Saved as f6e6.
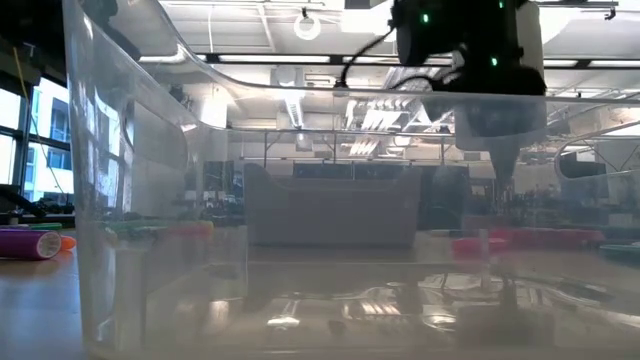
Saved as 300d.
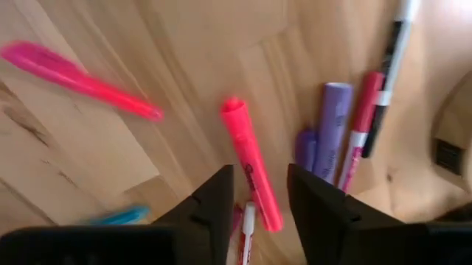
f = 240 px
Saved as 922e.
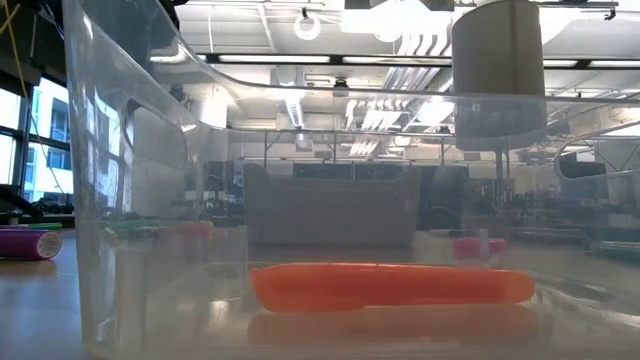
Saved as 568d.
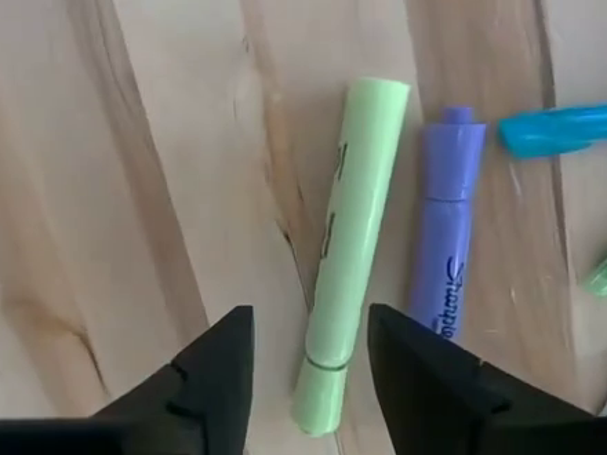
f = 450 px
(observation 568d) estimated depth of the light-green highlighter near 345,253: 15 centimetres.
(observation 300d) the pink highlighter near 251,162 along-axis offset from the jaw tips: 6 centimetres.
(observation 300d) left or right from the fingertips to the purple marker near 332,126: Right.
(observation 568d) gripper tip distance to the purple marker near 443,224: 6 centimetres.
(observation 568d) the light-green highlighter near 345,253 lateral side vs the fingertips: Right.
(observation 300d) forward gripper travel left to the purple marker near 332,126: 7 centimetres.
